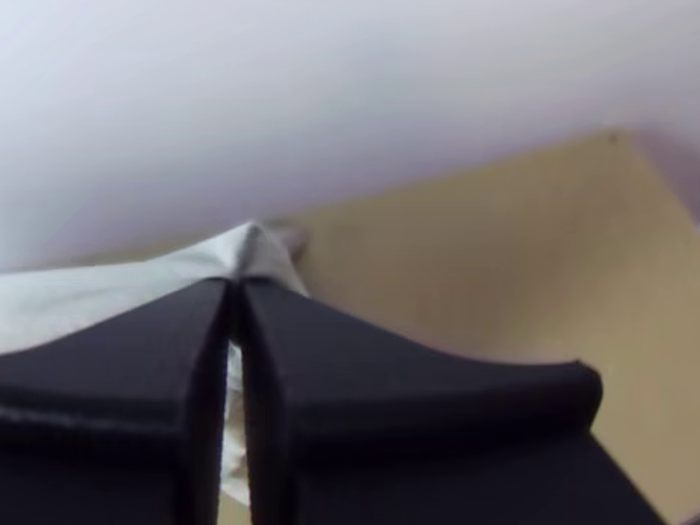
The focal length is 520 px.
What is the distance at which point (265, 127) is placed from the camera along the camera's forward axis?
1.569 feet

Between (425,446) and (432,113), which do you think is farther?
(432,113)

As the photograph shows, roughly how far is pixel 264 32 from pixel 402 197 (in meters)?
0.204

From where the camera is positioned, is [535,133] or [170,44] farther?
[535,133]

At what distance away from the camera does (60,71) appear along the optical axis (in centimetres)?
39.9

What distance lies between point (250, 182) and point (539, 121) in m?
0.314

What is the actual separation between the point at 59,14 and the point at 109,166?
174 millimetres

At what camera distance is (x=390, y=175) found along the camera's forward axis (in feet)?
1.765

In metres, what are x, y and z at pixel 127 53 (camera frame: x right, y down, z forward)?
(-0.194, -0.183, 0.399)

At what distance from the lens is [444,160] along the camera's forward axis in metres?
0.531

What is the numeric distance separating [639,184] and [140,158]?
0.493 metres

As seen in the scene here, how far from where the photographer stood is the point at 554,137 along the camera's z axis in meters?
0.530

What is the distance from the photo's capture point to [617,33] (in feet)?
1.461

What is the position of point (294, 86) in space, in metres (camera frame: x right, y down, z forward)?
(-0.048, -0.159, 0.449)

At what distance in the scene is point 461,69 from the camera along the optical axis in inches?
17.99

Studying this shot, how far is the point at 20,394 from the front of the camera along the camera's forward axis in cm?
3.6

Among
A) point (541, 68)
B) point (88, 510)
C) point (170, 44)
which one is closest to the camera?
point (88, 510)

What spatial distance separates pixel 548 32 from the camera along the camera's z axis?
17.16 inches

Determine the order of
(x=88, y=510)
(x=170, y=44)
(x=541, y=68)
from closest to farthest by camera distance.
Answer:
(x=88, y=510) → (x=170, y=44) → (x=541, y=68)

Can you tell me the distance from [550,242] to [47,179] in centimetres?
50.9

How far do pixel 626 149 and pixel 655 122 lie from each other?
13.0 centimetres

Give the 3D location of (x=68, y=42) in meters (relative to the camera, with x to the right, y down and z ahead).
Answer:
(-0.247, -0.191, 0.379)

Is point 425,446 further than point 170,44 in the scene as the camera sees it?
No
